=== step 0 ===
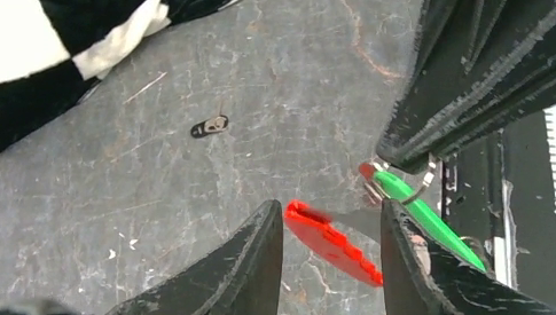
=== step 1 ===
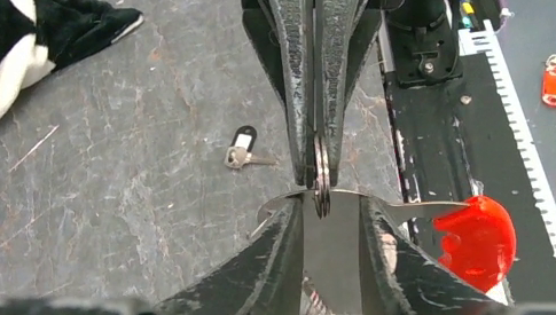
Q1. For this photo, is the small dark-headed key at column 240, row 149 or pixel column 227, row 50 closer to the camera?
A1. the small dark-headed key at column 240, row 149

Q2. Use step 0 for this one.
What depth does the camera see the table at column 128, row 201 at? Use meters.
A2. 0.594 m

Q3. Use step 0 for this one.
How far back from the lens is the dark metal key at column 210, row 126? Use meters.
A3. 0.627 m

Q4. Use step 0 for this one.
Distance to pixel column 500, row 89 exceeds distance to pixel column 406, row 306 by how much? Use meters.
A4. 0.036 m

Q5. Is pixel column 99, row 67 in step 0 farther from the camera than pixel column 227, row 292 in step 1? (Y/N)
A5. Y

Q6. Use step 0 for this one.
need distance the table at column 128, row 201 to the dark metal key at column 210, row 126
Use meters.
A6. 0.128 m

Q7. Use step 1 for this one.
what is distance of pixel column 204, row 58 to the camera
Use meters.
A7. 0.598 m

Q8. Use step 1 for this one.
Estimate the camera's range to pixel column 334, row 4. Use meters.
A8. 0.128 m

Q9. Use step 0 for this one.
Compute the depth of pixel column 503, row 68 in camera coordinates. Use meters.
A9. 0.123 m

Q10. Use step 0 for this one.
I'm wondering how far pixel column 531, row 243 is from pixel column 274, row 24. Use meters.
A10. 0.439 m

